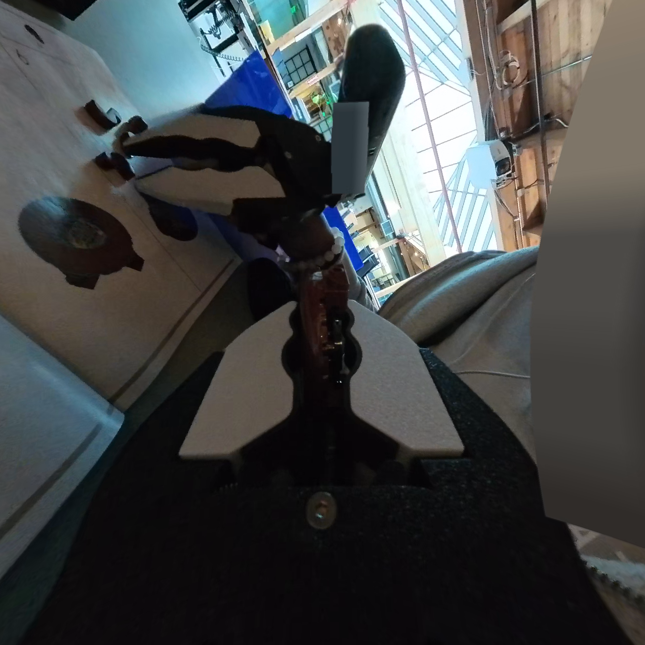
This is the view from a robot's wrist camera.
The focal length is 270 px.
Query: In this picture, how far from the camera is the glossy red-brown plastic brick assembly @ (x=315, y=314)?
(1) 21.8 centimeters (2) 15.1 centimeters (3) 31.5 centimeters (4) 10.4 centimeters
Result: (4)
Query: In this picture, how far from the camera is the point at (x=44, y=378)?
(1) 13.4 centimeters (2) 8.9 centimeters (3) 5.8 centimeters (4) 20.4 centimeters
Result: (2)
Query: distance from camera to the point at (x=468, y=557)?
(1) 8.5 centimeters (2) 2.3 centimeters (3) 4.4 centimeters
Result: (3)
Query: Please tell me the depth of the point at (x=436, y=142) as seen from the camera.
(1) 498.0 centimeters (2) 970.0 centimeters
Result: (1)
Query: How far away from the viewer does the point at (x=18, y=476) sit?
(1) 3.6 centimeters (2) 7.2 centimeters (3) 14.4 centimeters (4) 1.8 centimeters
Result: (2)
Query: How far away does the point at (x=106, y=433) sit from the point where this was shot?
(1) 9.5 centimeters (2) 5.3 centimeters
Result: (1)
